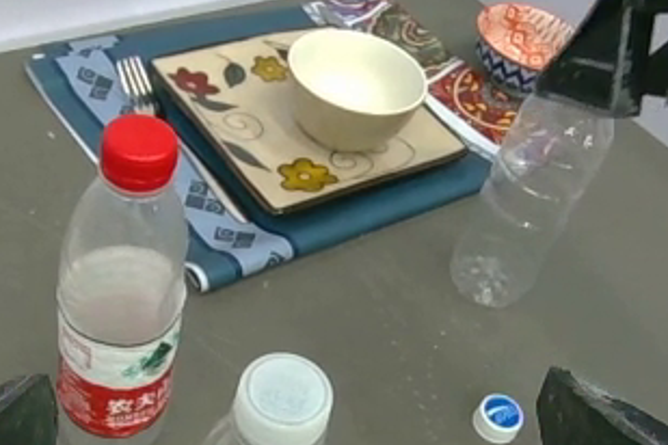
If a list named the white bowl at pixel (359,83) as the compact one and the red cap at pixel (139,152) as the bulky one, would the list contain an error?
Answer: Yes
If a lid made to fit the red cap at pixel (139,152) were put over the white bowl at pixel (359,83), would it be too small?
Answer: Yes
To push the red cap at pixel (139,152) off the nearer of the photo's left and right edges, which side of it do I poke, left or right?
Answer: Right
